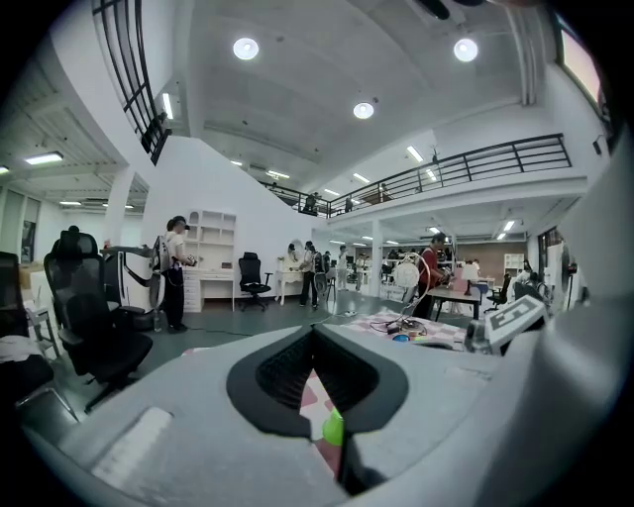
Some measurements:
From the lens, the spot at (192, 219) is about 243.5 centimetres away.
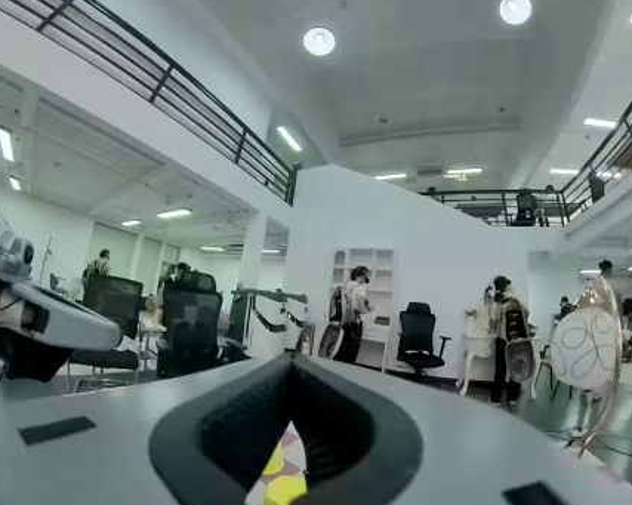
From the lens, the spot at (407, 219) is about 342.8 centimetres away.
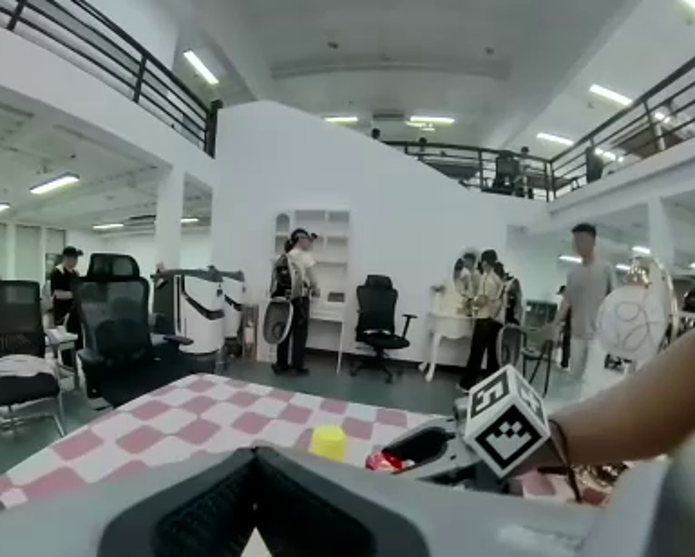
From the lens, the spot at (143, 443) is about 32.3 centimetres away.
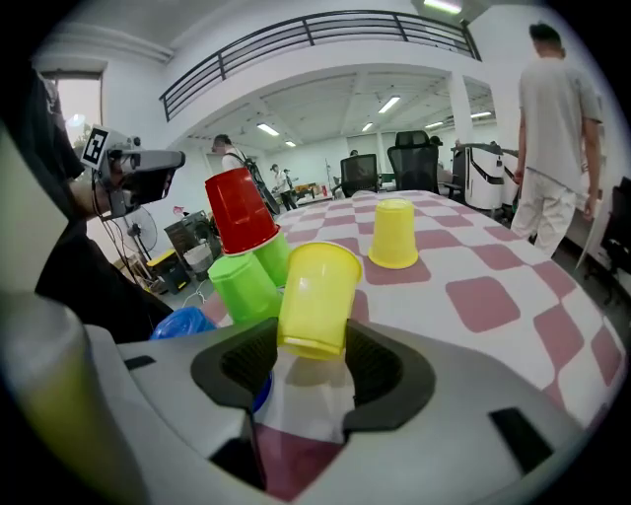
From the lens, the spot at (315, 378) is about 9.6 centimetres away.
